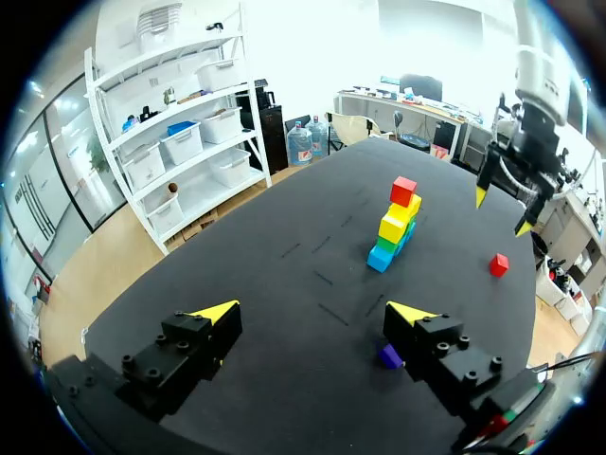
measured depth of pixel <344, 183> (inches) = 18.7
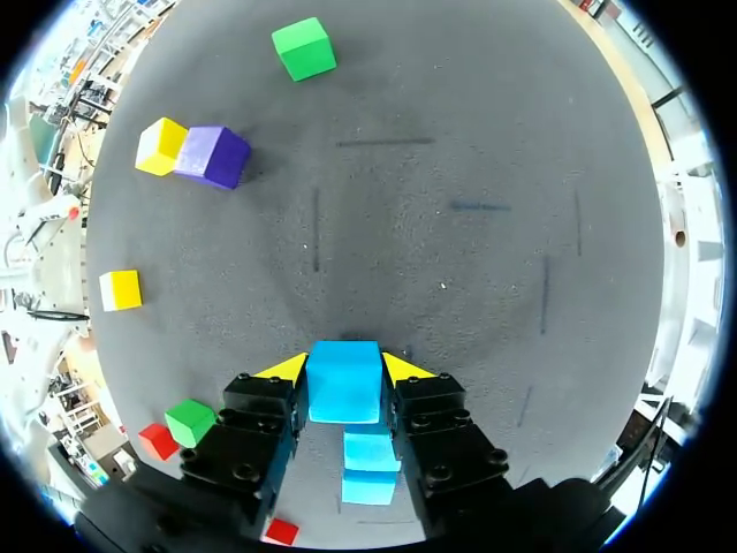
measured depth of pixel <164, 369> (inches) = 5.7
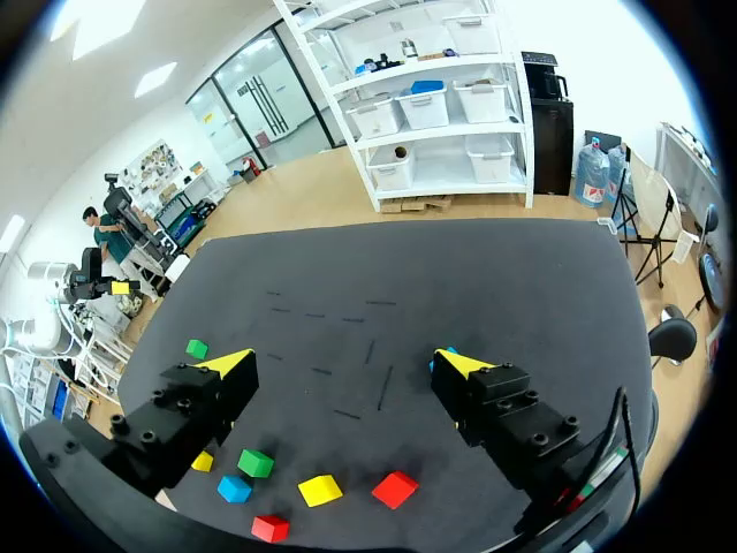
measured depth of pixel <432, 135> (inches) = 45.8
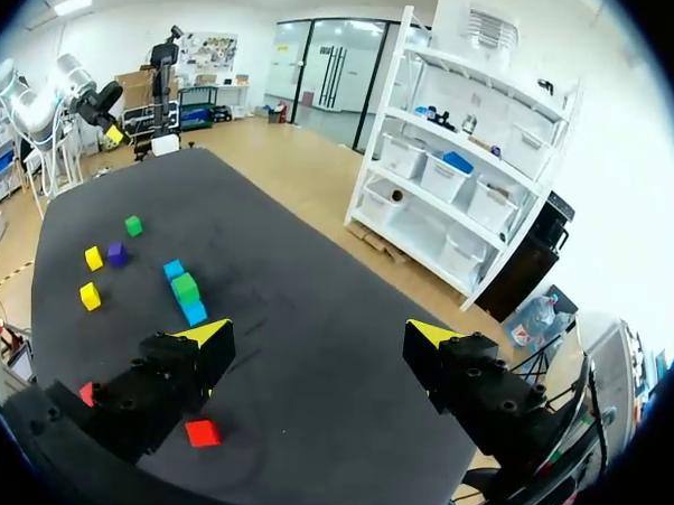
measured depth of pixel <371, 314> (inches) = 15.7
